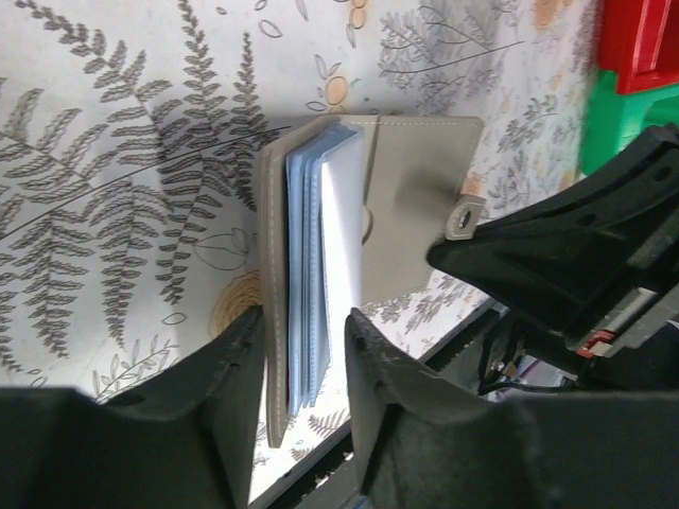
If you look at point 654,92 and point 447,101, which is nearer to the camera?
point 447,101

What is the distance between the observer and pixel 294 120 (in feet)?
0.570

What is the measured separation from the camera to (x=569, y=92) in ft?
1.313

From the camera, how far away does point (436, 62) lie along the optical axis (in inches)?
9.25

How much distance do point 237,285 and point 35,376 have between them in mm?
74

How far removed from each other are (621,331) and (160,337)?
0.209 m

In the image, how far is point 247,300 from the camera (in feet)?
0.604

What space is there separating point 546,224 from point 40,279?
0.701 feet

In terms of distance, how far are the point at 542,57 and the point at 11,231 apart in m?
0.348

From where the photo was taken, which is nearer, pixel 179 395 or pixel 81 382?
pixel 179 395

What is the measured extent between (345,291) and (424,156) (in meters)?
0.089

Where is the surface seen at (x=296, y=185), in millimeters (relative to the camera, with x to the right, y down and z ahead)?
(-13, -20, 131)

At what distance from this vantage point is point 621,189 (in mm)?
210

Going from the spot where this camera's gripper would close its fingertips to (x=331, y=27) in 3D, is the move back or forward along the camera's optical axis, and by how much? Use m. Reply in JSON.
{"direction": "forward", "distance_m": 0.025}

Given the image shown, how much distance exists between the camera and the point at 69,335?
131 mm

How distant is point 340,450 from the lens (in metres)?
0.293

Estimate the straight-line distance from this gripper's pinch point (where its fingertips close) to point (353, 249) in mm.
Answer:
33

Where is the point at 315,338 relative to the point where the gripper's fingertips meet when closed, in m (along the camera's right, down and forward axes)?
(0.004, 0.007, 0.002)

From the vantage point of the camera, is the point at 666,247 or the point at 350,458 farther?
the point at 350,458

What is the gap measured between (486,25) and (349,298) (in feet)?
0.623

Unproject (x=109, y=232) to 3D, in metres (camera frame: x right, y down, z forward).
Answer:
(-0.069, -0.007, 0.131)

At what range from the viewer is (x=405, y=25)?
0.680 ft

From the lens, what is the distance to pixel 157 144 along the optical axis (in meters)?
0.135

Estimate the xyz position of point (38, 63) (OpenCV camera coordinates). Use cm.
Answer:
(-7.3, -4.6, 10.5)

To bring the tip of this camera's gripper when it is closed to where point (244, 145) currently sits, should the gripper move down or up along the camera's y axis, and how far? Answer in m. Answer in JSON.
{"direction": "up", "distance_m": 0.059}

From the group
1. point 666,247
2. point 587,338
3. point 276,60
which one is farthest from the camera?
point 587,338

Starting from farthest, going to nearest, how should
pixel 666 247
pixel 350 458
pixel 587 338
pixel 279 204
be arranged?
pixel 350 458 → pixel 587 338 → pixel 666 247 → pixel 279 204
